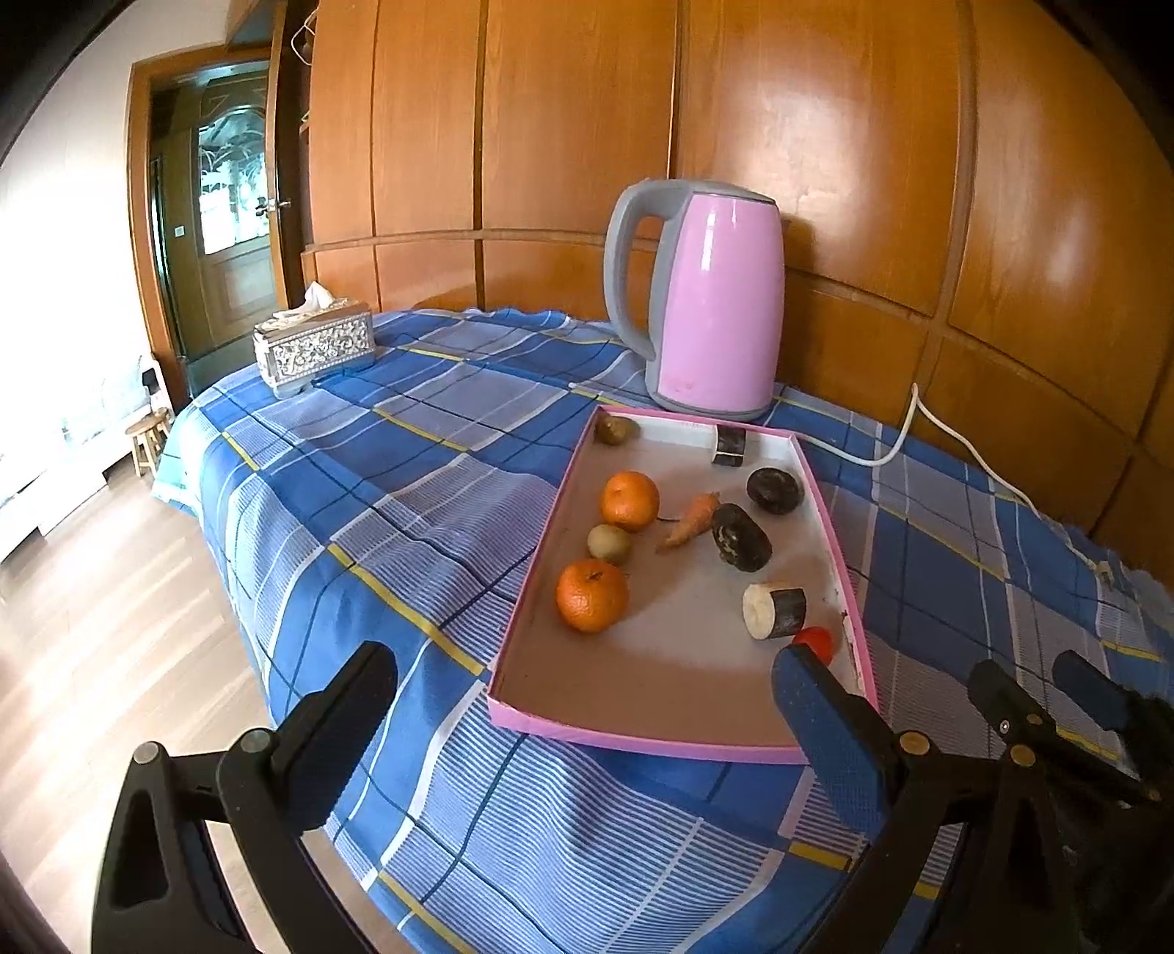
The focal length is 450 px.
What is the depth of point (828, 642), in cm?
21.2
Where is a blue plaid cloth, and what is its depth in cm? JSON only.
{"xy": [381, 505], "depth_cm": 32.8}
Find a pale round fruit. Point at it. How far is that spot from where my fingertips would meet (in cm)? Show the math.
Where the fingertips would meet: pixel (582, 629), depth ≈ 13.1 cm
Pale round fruit: pixel (609, 544), depth ≈ 27.5 cm
Ahead = object depth - fingertip depth = 27.5 - 13.1 = 14.4 cm
Right of the fingertips ≈ 1.6 cm
Down from the fingertips ≈ -1.4 cm
Total distance = √(ahead² + right² + down²) = √(14.4² + 1.6² + (-1.4)²) = 14.6 cm
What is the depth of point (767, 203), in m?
0.325
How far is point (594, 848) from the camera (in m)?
0.160
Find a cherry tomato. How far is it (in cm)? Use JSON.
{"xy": [825, 641], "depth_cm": 21.3}
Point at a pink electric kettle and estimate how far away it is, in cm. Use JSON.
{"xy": [715, 303], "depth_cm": 38.0}
